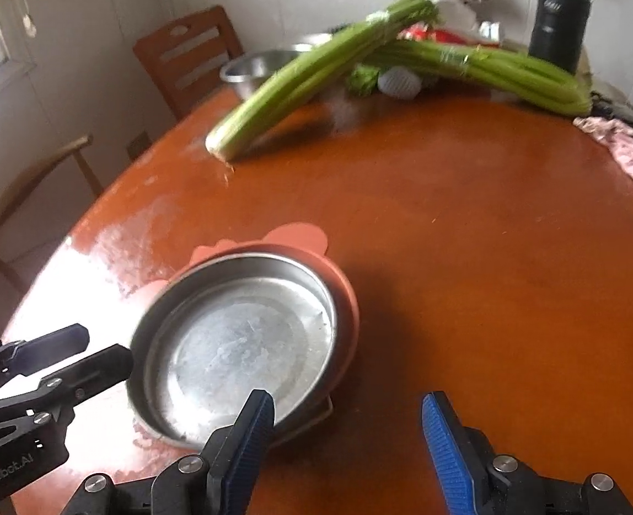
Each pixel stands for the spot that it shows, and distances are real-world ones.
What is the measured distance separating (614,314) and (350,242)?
23.8 cm

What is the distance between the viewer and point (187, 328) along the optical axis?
0.724ft

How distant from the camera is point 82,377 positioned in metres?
0.119

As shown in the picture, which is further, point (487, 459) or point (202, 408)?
point (202, 408)

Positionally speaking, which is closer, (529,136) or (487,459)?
(487,459)

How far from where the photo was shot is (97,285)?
300 millimetres

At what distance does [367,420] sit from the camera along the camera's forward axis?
0.186 m

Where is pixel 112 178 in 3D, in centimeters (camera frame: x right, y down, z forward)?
(-74.3, -31.1, 106.0)

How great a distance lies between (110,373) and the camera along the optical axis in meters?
0.135

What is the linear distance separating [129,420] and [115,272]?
16.0 centimetres

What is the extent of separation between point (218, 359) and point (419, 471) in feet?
0.465

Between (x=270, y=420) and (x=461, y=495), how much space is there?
72 millimetres

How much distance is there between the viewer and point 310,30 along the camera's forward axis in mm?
989

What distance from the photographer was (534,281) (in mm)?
232

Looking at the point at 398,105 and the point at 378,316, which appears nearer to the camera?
the point at 378,316

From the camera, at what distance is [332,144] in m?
0.386

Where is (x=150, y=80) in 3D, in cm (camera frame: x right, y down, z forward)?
(-64.7, -70.0, 107.9)

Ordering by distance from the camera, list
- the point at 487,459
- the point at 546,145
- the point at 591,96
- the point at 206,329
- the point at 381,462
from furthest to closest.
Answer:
the point at 591,96 > the point at 546,145 > the point at 206,329 > the point at 381,462 > the point at 487,459

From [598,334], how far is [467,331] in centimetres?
11.6

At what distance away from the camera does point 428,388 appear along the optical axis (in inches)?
7.62

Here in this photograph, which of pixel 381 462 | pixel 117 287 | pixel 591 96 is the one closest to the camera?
pixel 381 462

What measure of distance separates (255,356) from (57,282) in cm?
29.8

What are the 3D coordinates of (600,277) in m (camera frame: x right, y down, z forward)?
(0.250, 0.007, 0.225)
